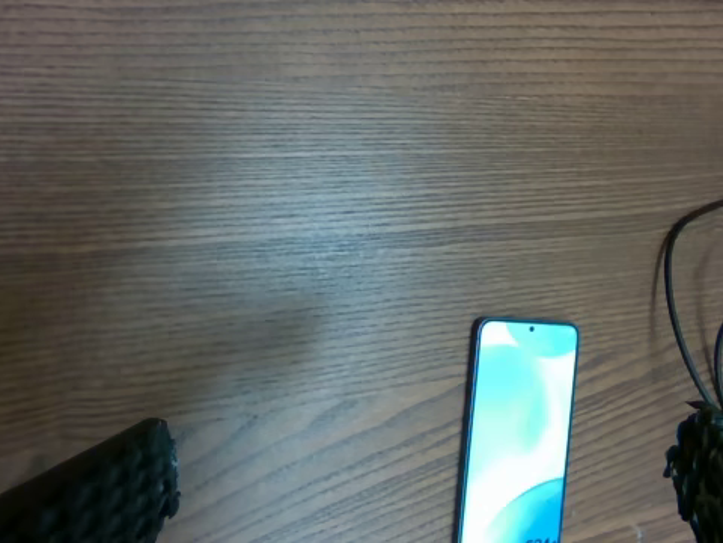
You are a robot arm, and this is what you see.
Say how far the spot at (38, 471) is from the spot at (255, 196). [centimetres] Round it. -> 16
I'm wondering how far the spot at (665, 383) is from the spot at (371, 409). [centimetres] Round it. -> 23
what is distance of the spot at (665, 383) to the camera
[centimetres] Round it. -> 34
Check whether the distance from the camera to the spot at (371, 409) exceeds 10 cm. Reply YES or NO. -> YES
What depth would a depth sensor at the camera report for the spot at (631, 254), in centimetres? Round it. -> 33
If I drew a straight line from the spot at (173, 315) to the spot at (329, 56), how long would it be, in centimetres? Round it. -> 16
